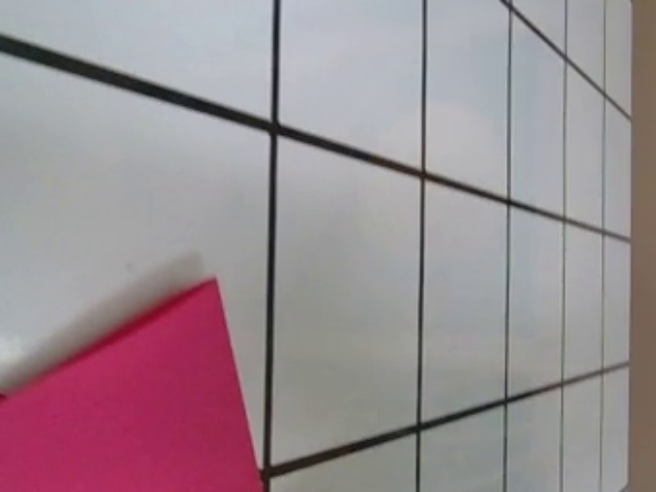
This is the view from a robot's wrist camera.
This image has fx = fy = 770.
> From the camera, how far is the surface at (583, 421), in cm?
51.3 centimeters
> Range to the sheet at pixel (80, 461), in cm?
16.1 centimeters
> What distance separates the surface at (546, 136) from the camera, in cm?
45.2 centimeters
> Which is farther away in this picture, the surface at (467, 363) or the surface at (536, 308)?
the surface at (536, 308)
> Could you estimate how far the surface at (566, 423) is from the camera, in cm?
47.8 centimeters
> Work out how far the surface at (142, 349) is from the camera's viewpoint. Report lengths in cm.
17.6 centimeters
